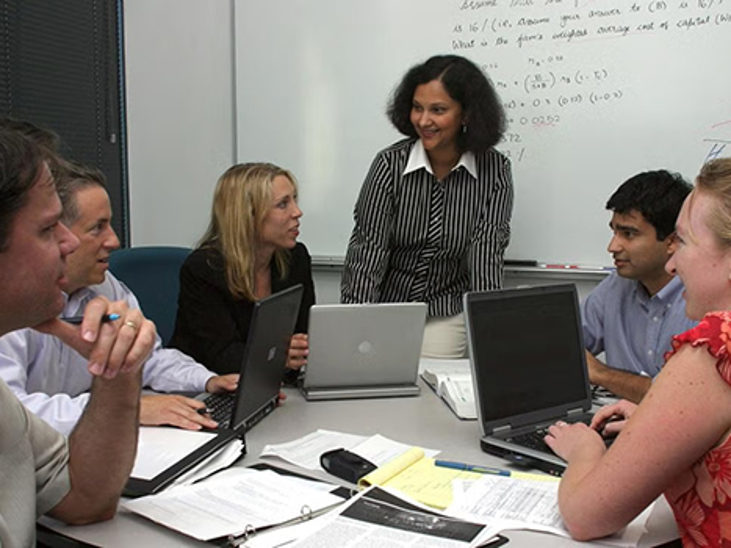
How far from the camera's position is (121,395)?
4.44 ft

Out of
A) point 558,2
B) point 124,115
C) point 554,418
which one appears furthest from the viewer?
point 124,115

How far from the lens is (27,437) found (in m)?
1.29

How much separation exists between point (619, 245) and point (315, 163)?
5.13 feet

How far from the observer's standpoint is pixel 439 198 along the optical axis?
9.63ft

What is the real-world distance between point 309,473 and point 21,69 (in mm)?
2121

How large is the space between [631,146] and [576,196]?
276mm

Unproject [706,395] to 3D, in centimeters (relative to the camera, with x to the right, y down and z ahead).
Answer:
(50, 18, 116)

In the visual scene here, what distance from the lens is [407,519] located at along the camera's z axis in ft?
4.30

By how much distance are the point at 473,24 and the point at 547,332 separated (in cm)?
175

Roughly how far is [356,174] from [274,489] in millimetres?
2203

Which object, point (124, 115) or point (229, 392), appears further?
point (124, 115)

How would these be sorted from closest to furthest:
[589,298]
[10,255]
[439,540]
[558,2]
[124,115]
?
[10,255] < [439,540] < [589,298] < [558,2] < [124,115]

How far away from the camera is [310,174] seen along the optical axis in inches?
140

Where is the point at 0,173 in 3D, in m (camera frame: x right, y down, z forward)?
(-0.46, -0.13, 1.02)

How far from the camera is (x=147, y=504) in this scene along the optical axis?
1376 mm

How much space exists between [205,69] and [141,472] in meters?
2.55

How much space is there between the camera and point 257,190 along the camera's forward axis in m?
2.65

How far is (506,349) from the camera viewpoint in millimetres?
1748

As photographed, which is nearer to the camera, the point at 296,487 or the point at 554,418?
the point at 296,487

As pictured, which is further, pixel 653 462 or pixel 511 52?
pixel 511 52

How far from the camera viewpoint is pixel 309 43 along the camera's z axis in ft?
11.4

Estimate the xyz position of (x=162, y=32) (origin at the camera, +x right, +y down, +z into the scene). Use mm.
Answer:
(-932, -1109, 3684)
